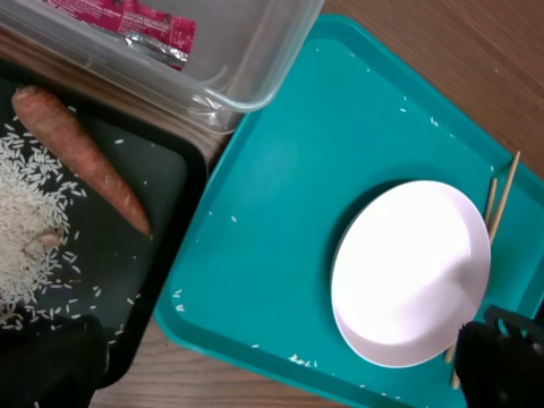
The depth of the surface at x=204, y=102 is 27.4 centimeters.
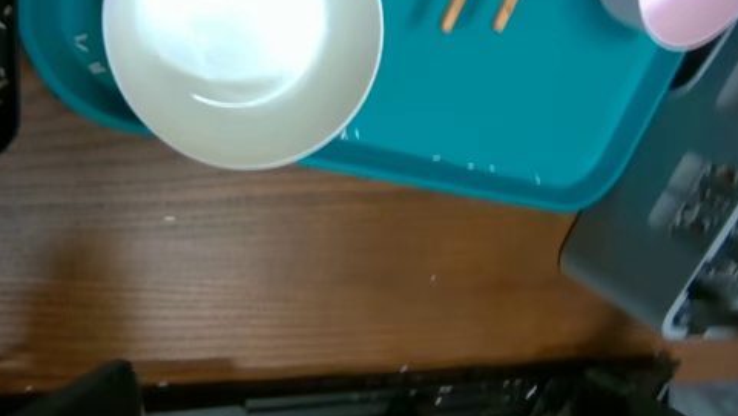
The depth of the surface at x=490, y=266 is 41.8 centimeters.
